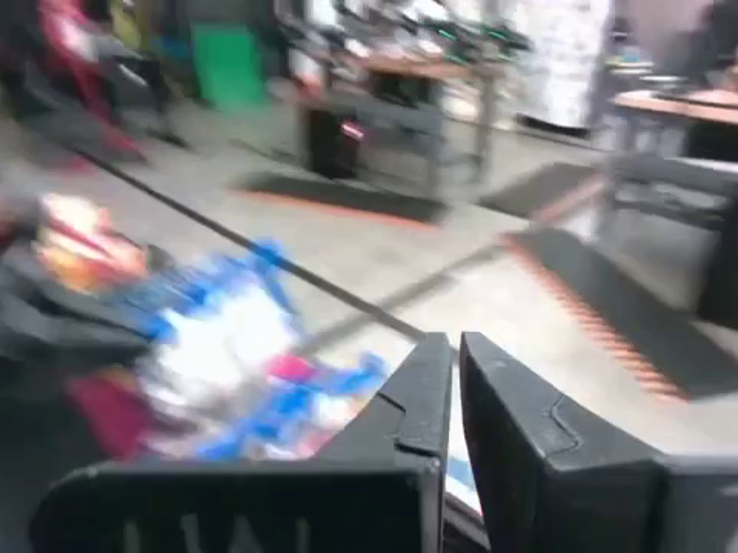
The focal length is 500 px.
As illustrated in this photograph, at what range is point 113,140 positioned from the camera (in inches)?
175.13

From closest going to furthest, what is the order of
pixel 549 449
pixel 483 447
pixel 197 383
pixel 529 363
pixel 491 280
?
pixel 549 449 → pixel 483 447 → pixel 197 383 → pixel 529 363 → pixel 491 280

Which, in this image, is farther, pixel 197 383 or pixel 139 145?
pixel 139 145

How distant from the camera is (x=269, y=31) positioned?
213.23 inches

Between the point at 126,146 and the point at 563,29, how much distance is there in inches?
159.29

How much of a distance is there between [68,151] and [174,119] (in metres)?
1.232

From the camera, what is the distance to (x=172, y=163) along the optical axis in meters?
4.067

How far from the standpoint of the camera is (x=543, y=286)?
7.787 feet

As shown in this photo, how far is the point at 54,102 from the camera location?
4.166m

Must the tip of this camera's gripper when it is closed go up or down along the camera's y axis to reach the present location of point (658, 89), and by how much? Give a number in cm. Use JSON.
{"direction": "up", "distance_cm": 96.7}

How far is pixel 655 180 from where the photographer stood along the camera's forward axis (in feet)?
7.925

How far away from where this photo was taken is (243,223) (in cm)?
301.7

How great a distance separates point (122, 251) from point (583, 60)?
16.568ft

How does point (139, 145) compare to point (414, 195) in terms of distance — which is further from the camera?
point (139, 145)

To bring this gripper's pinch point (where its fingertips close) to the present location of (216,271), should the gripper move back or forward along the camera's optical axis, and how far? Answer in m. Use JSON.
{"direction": "forward", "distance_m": 0.242}

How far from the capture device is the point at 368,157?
378.4 centimetres

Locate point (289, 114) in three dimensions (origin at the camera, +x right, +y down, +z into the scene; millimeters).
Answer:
(-840, -1753, 5500)

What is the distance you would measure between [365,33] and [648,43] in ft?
8.504

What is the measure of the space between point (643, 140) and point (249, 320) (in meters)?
2.848

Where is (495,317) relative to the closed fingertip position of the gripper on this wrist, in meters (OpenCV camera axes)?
(0.533, 0.159, 2.036)

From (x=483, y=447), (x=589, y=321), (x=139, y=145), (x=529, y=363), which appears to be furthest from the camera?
(x=139, y=145)

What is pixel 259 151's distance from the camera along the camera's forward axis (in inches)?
173.15

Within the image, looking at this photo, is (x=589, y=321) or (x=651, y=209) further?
(x=651, y=209)

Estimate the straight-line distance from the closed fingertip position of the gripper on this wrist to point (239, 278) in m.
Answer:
0.262

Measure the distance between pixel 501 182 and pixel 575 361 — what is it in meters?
2.162

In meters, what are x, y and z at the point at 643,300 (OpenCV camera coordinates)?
(1.298, 0.113, 2.252)

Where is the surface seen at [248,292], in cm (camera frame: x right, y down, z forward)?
(-8.0, 1.1, 34.5)
